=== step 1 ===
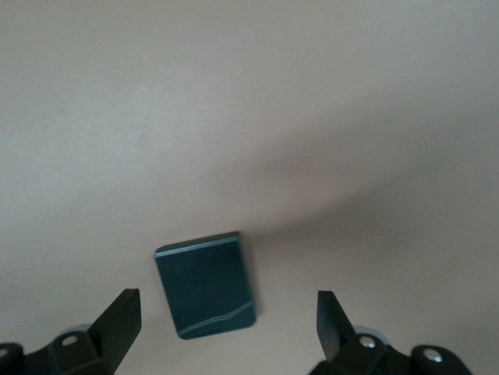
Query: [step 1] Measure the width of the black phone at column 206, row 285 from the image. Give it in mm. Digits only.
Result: 73
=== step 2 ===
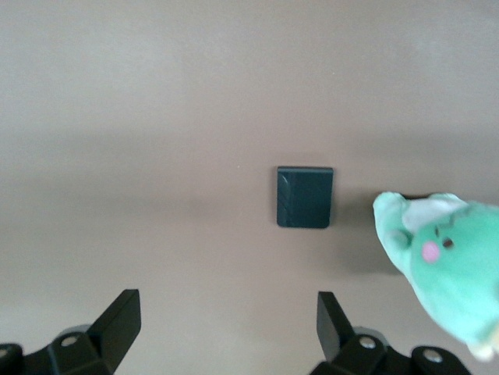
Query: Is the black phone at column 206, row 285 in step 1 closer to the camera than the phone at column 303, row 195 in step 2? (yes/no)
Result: Yes.
